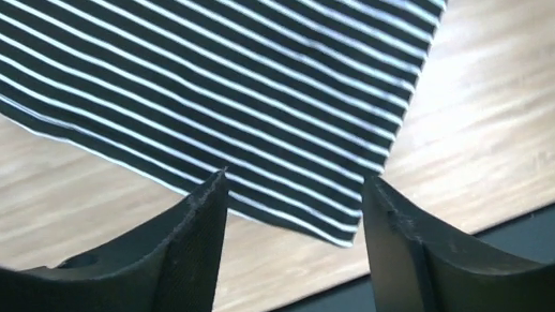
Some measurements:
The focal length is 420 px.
Hit the black base plate at (521, 241) from its right side, as seen in the image: would it move toward the picture's middle? -> yes
Where would you grab the black base plate at (521, 241), its right or left side, to pull it out toward the nearest side edge of the image? -> right
